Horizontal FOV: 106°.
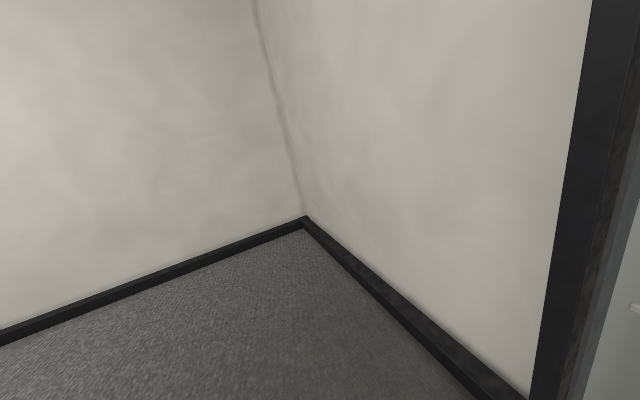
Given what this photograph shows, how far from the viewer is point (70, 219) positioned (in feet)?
5.41

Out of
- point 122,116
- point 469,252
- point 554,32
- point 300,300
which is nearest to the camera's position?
point 554,32

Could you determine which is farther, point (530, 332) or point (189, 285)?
point (189, 285)

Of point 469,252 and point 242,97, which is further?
point 242,97

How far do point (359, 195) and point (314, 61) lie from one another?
735 mm

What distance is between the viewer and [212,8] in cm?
168.6

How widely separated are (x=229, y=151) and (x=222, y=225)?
62.6 centimetres

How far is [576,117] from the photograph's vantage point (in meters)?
0.27

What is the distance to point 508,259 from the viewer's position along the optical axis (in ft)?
2.17

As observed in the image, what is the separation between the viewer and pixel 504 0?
1.613ft

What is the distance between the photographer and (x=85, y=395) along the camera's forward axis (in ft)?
3.75

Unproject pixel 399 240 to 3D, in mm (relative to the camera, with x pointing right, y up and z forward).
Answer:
(358, -182, 1098)

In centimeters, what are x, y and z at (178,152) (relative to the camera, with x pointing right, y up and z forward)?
(-105.1, 35.3, 181.2)

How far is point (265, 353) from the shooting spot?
115.8 cm

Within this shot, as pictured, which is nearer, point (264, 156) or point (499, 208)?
point (499, 208)

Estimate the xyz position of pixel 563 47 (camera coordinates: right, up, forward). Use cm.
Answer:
(43.8, 27.4, 43.8)

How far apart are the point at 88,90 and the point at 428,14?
6.434ft

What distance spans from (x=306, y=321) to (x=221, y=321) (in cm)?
51.5

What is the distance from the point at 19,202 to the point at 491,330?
2.58m

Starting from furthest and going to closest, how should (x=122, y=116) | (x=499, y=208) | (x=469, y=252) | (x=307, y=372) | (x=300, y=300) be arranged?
1. (x=122, y=116)
2. (x=300, y=300)
3. (x=307, y=372)
4. (x=469, y=252)
5. (x=499, y=208)

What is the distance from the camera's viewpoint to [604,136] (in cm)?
25.6

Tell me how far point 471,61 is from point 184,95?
181.1cm

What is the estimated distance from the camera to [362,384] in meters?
0.95
